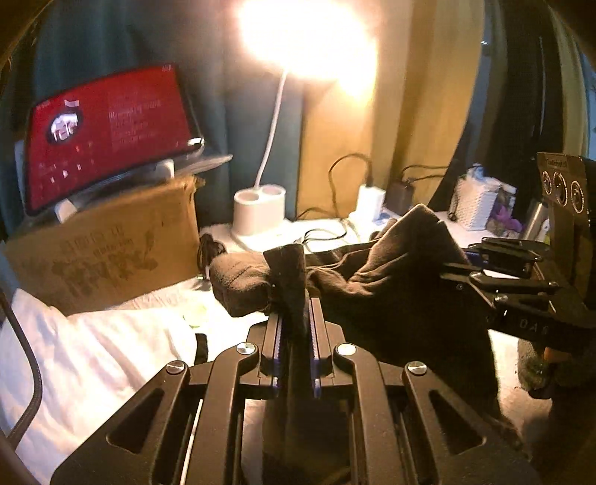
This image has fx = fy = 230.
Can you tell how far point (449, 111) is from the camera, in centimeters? 33.6
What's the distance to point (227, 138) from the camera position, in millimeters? 305
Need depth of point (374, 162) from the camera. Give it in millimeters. 400
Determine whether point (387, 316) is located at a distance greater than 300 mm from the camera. no
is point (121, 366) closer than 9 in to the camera yes
